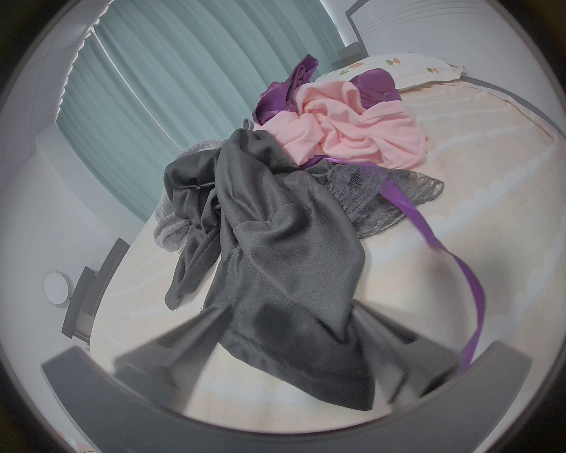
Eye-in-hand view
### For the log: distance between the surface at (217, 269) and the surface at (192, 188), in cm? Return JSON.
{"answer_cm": 13.4}

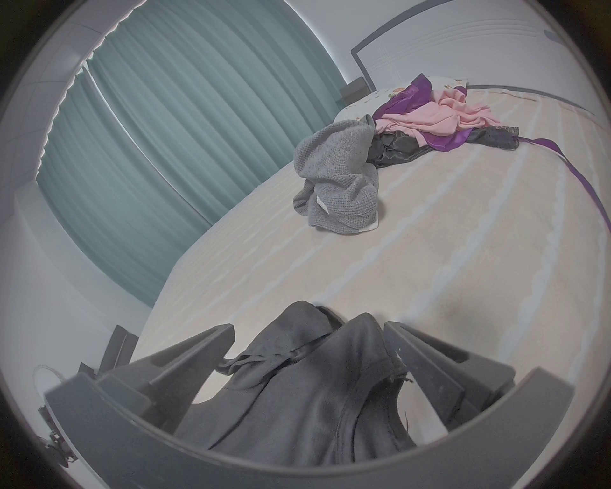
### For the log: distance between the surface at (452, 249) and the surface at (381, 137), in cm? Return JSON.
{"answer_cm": 29.4}

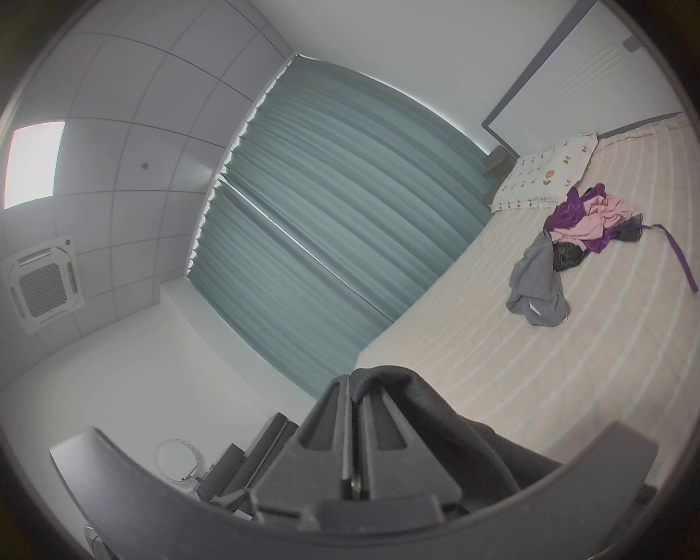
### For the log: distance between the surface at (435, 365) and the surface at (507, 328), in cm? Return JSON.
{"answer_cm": 30.2}

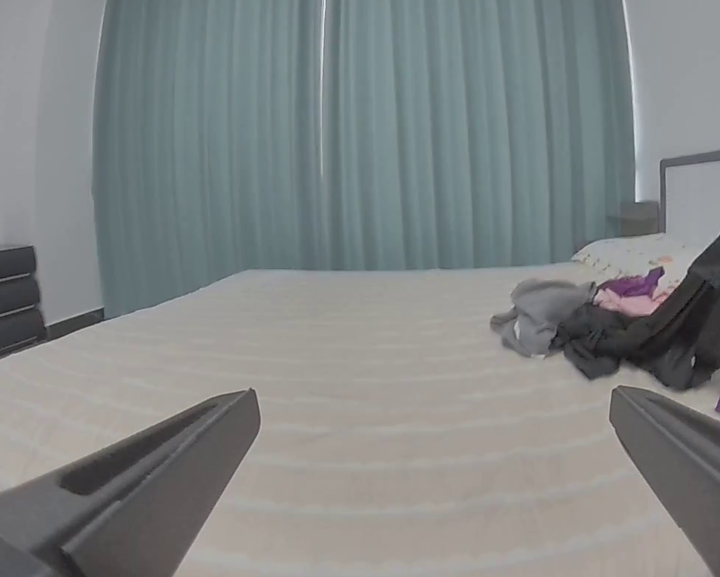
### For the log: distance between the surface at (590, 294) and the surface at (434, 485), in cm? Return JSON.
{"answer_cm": 63.4}

